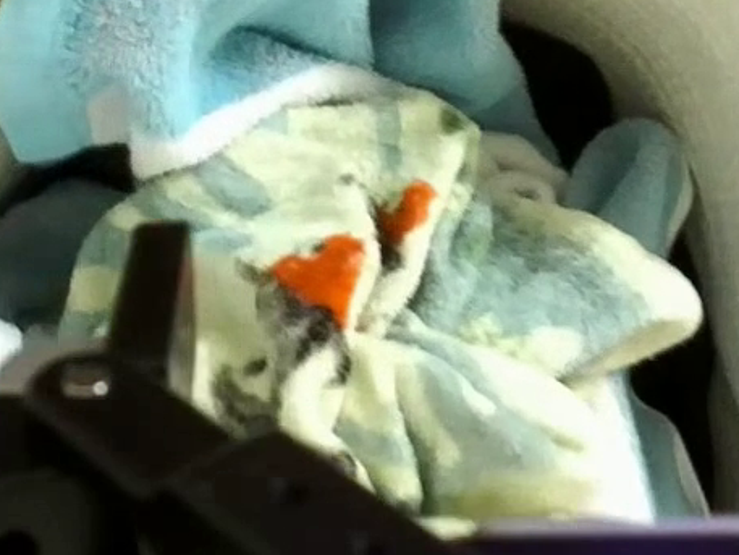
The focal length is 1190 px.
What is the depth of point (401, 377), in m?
0.346
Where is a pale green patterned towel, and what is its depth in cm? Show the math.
Position in the image: (426, 301)
Edge pixels: (159, 178), (597, 389)
Apparent span = sqrt((597 - 159)^2 + (389 - 178)^2) = 486 px
Physical span: about 16.1 cm
Distance from the camera = focal length * physical span / apparent span = 1190 * 16.1 / 486 = 39.4 cm
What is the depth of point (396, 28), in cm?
42.0
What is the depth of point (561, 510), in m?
0.347
